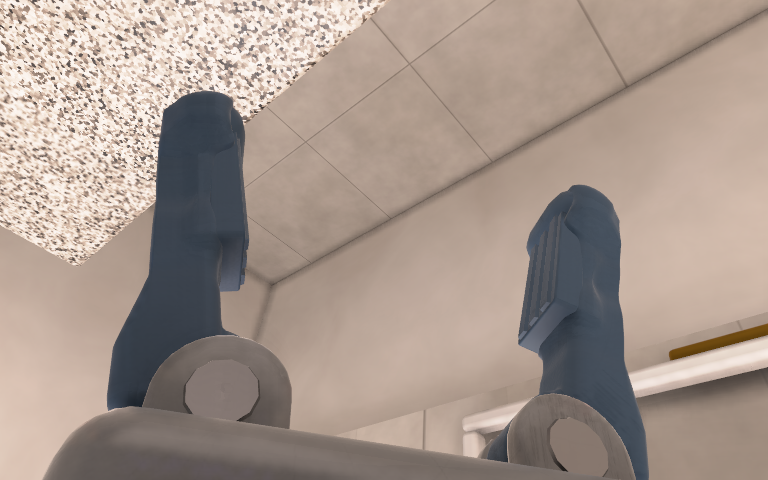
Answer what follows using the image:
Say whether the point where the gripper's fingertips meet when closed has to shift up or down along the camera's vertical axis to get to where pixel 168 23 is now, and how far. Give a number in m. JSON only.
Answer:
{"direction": "up", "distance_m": 0.220}

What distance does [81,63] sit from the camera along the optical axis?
0.588m

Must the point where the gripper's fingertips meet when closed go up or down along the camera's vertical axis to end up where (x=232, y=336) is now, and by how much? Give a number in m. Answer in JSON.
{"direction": "down", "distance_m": 0.029}

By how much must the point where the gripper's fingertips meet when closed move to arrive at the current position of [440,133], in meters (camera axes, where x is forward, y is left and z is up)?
(1.500, -0.180, 0.330)

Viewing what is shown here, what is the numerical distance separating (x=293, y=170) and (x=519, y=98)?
802mm

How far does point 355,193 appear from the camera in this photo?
1.841 m

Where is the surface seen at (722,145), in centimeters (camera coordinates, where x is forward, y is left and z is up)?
(113.2, -76.6, 21.4)

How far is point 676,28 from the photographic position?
4.342ft

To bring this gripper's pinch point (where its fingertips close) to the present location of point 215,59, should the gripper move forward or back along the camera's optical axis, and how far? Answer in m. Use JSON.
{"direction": "forward", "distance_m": 0.448}

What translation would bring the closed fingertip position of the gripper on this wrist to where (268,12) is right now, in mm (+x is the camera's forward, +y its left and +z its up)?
(404, 125, 224)

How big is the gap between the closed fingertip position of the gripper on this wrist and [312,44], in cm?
47.7

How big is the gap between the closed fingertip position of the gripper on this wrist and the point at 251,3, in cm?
48.2

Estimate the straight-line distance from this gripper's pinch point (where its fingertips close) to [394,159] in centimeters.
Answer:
161.2

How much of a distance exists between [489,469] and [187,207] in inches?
2.53

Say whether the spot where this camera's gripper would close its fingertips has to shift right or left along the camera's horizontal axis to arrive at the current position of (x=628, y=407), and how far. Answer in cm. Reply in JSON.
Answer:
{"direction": "right", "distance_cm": 3.6}

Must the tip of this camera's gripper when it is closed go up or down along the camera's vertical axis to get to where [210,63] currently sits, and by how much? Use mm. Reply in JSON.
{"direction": "up", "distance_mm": 187}

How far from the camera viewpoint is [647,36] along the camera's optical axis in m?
1.344

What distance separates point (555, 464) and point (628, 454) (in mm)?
13

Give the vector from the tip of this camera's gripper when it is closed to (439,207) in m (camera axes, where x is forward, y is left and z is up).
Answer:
(1.626, -0.190, 0.098)

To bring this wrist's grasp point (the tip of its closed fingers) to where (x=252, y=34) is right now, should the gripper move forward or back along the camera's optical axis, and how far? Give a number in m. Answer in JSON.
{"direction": "forward", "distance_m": 0.423}
